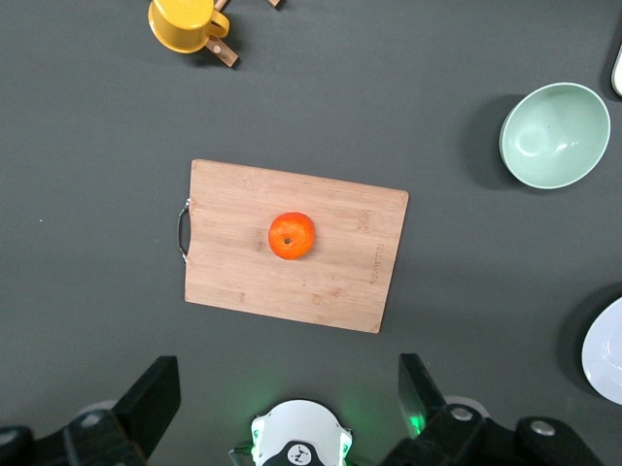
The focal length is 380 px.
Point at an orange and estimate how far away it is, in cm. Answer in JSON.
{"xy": [293, 230], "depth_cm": 53.0}
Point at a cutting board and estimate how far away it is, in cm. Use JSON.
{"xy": [335, 286], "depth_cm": 60.6}
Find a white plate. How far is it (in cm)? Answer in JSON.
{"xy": [601, 354], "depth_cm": 58.9}
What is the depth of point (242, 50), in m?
0.535
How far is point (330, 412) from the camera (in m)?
0.688
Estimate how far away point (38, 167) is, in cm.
60.2
